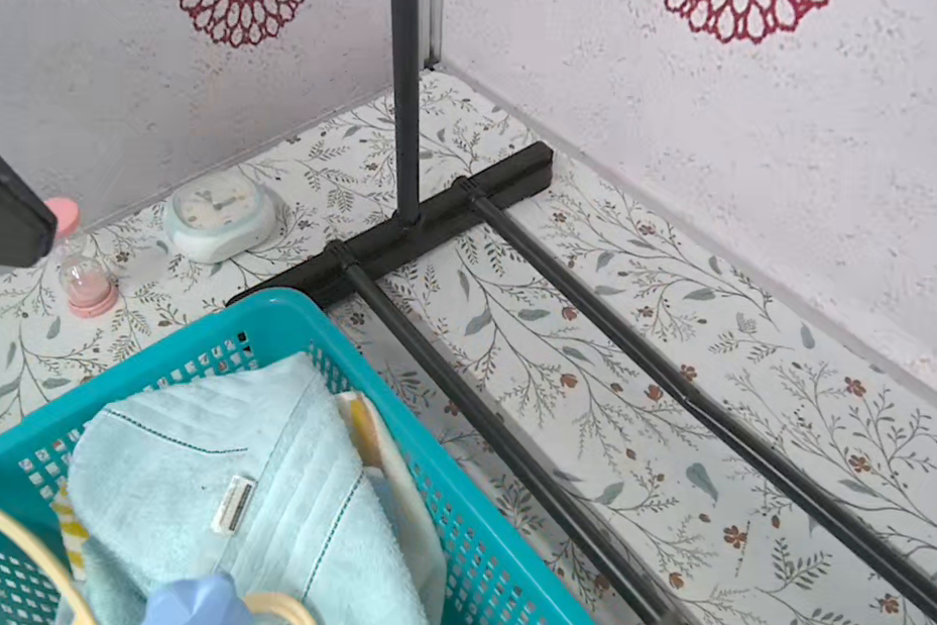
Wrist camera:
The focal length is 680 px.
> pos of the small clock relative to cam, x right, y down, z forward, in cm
(-22.2, -9.0, 68.9)
